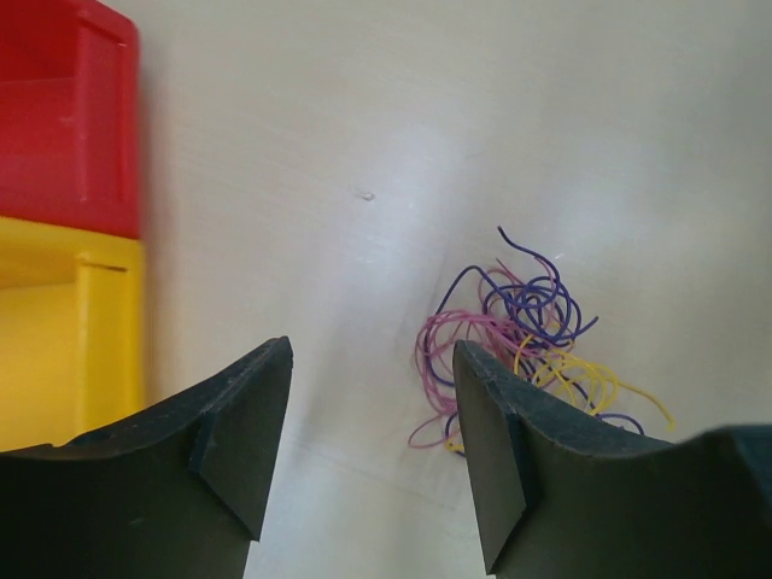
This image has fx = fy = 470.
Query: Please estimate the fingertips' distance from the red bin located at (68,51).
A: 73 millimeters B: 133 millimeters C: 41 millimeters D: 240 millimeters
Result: D
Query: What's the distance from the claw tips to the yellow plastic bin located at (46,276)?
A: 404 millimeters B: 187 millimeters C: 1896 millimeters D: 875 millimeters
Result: B
